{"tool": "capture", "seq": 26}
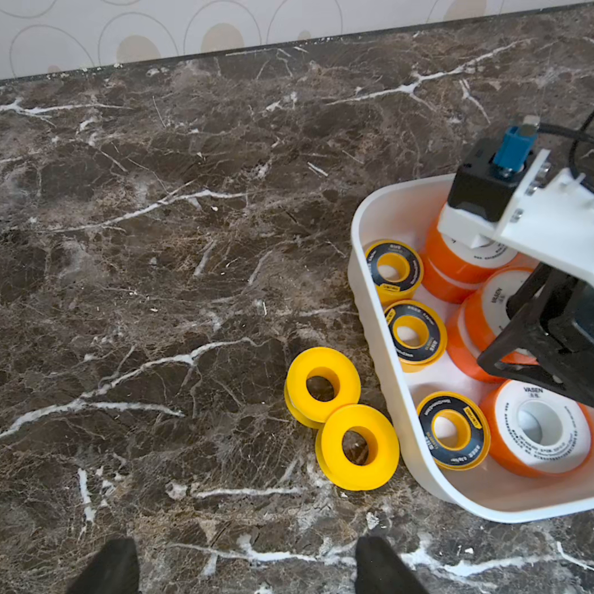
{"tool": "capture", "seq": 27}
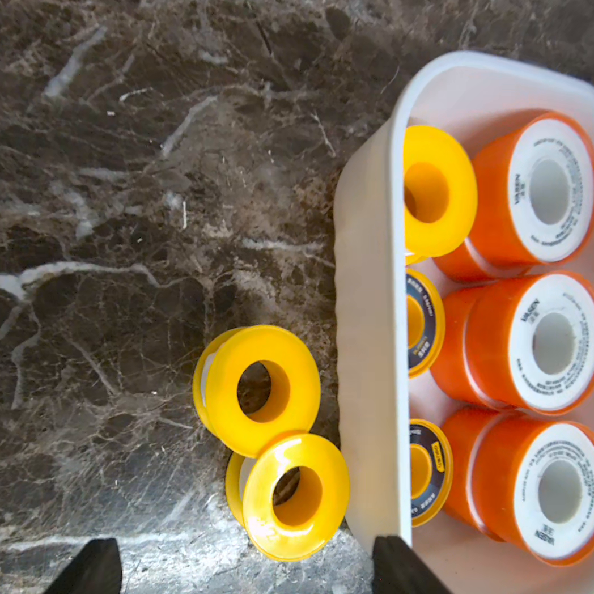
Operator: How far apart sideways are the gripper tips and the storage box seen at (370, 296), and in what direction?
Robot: 5.7 cm to the right or so.
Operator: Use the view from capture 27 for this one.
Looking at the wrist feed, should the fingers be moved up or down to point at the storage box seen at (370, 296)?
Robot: Go up to aim at the storage box seen at (370, 296).
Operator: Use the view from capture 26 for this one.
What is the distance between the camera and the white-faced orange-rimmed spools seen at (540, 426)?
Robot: 29.2 cm from the camera.
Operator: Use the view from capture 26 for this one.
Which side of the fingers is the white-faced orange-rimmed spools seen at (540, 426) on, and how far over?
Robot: That's 22.7 cm to the right.
